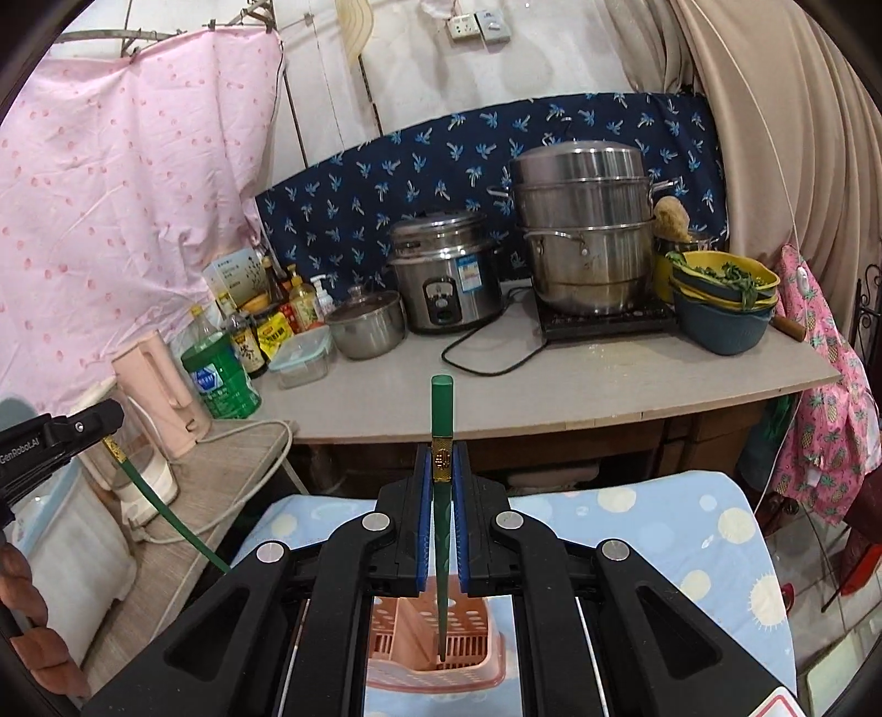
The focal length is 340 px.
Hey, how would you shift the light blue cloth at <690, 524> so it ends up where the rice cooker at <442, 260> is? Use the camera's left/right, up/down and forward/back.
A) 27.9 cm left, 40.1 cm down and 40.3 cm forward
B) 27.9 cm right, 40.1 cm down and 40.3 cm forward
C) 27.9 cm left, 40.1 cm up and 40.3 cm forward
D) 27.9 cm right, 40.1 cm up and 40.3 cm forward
C
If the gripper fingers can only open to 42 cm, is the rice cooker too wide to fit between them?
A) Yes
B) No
B
